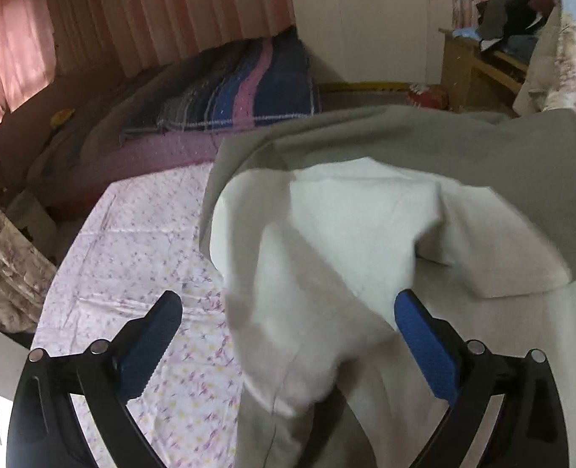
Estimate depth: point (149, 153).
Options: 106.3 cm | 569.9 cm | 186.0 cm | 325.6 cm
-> 106.3 cm
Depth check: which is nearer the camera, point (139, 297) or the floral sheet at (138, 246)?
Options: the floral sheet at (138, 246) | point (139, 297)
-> point (139, 297)
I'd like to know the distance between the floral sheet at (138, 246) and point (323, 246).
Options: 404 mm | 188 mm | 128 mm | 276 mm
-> 188 mm
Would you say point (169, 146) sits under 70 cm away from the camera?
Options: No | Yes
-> No
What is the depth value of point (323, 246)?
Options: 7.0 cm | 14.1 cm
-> 14.1 cm
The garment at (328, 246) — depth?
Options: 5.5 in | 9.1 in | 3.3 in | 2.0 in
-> 5.5 in
